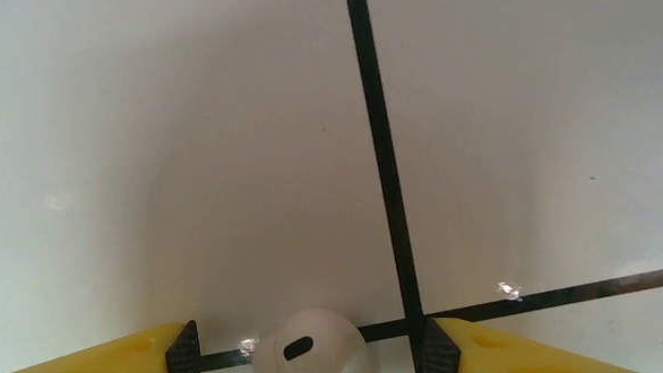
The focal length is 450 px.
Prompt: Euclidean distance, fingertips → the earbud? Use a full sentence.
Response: The straight-line distance between the gripper tips and the earbud is 0.2cm.

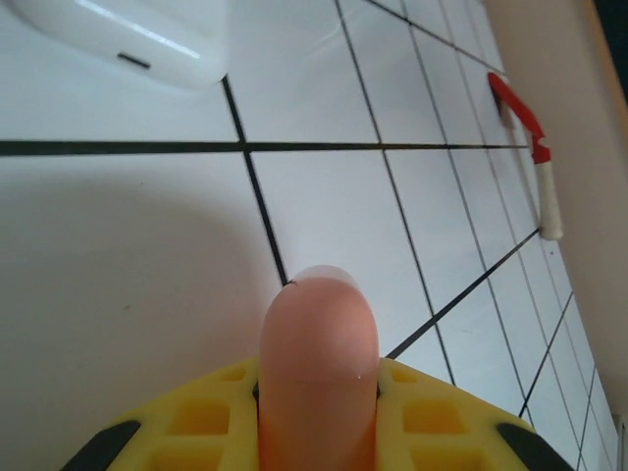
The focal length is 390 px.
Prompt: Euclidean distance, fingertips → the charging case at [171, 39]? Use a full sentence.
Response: The straight-line distance between the gripper tips and the charging case is 9.8cm.

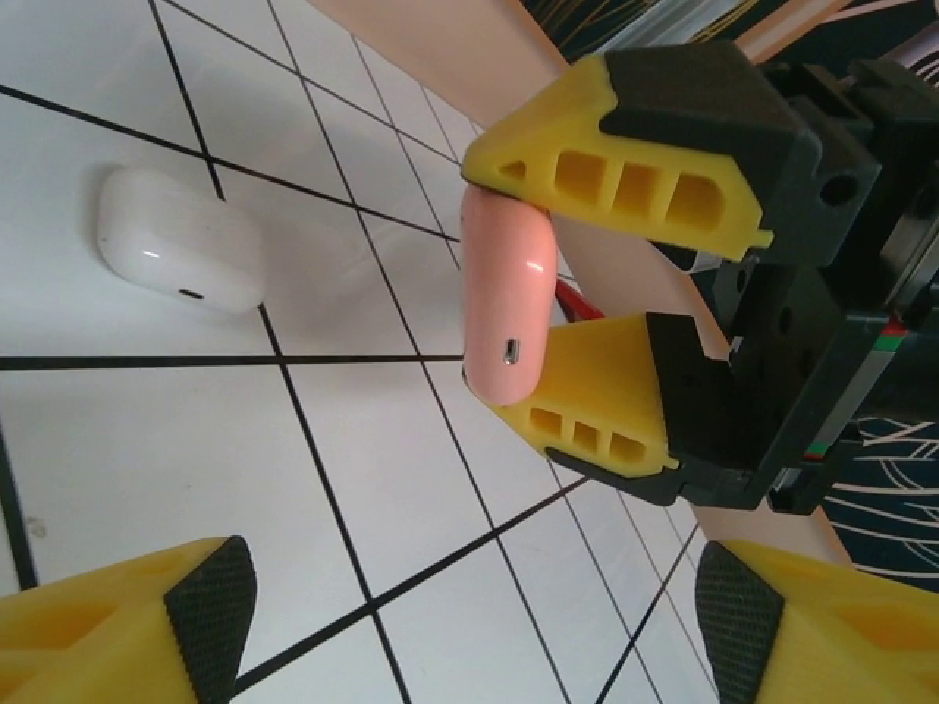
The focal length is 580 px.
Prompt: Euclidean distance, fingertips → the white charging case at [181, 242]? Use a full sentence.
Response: The straight-line distance between the gripper tips and the white charging case at [181, 242] is 15.6cm.

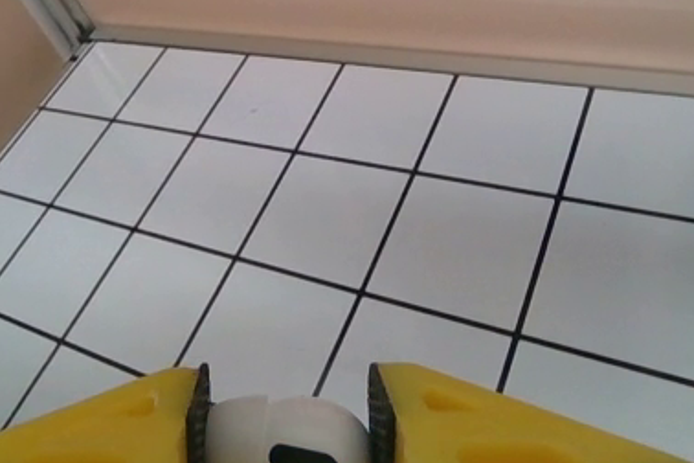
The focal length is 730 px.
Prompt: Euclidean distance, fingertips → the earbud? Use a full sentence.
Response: The straight-line distance between the gripper tips and the earbud is 0.8cm.

